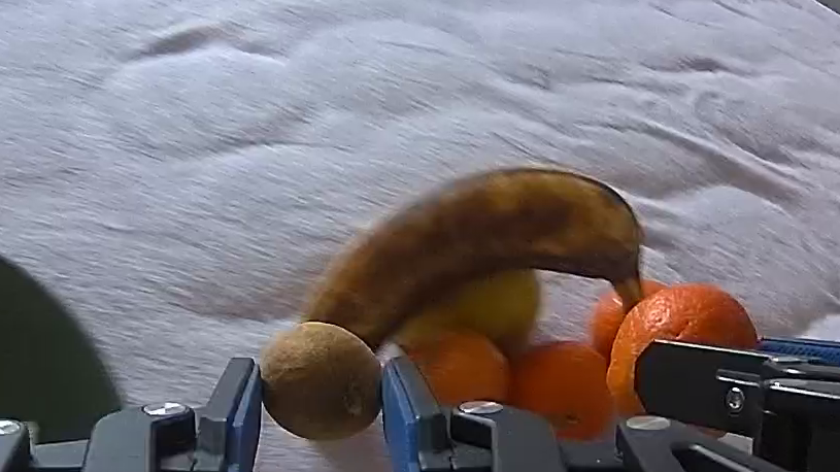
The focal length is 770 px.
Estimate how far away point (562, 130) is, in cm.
46.6
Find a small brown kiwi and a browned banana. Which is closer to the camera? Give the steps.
Small brown kiwi: pixel (323, 381), depth ≈ 15.0 cm
Browned banana: pixel (470, 244), depth ≈ 27.3 cm
Depths: 15.0 < 27.3
Closer: small brown kiwi
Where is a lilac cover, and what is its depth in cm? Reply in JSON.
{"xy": [172, 1], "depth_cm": 55.3}
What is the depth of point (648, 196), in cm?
42.7
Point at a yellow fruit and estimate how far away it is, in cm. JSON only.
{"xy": [490, 305], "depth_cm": 30.1}
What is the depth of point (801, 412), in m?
0.105
